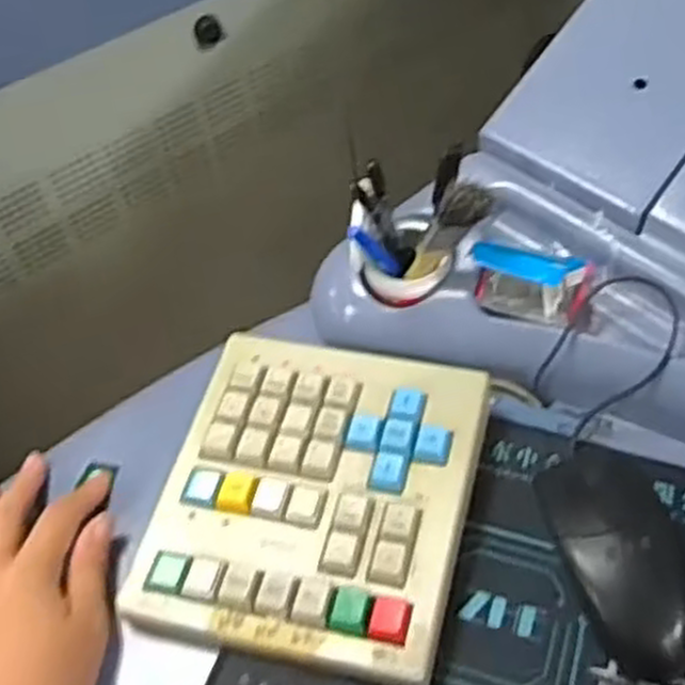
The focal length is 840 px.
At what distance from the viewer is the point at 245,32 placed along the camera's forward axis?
92.4 cm

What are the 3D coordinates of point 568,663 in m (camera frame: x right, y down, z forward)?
(0.111, 0.152, 0.423)

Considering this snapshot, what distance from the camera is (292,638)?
0.43 meters

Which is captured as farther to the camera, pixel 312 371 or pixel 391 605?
pixel 312 371

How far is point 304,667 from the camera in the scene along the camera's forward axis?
438 mm

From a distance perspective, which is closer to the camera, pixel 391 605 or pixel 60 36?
pixel 391 605

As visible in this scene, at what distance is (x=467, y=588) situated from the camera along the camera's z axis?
45.3 cm

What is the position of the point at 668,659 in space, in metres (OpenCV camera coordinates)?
(0.156, 0.149, 0.411)

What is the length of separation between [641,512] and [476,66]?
89.5 cm

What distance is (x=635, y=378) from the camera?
0.47 metres

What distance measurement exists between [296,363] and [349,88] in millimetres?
680

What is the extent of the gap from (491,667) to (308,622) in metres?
0.09

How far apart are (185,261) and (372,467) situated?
26.07 inches

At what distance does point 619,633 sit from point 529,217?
23.9 centimetres

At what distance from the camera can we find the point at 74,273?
3.238 ft

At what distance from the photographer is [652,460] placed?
47.6 cm

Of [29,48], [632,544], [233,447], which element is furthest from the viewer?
[29,48]

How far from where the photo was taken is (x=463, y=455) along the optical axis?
46.3 centimetres

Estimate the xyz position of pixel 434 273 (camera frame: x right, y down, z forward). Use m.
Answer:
(0.058, -0.043, 0.515)

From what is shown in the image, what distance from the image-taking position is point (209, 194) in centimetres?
102.9

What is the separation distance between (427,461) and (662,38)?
0.30m

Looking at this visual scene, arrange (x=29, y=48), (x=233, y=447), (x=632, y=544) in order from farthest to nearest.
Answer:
(x=29, y=48) > (x=233, y=447) > (x=632, y=544)
